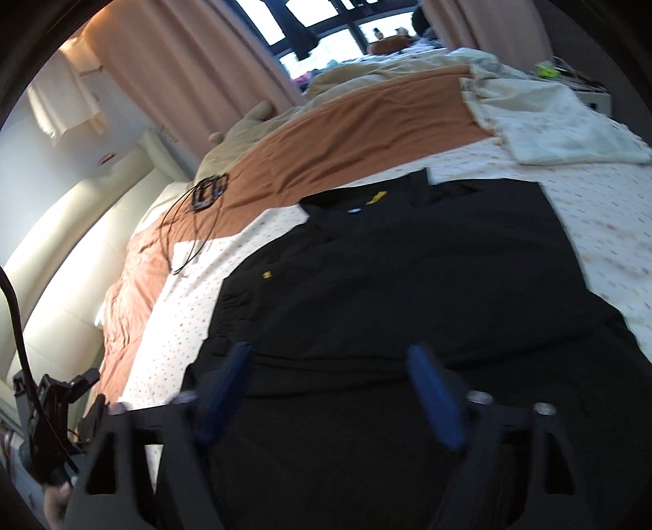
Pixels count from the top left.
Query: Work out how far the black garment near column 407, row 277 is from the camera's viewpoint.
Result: around 26.8 cm
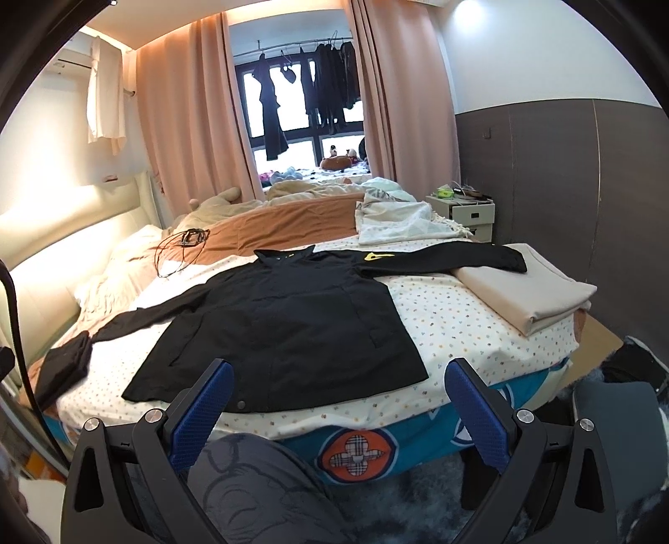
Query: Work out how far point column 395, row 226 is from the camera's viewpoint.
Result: around 102.8 cm
